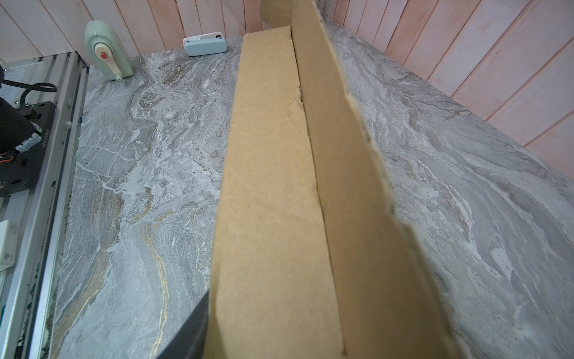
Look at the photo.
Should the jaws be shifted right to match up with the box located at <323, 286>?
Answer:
yes
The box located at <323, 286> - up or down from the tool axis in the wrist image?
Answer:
up
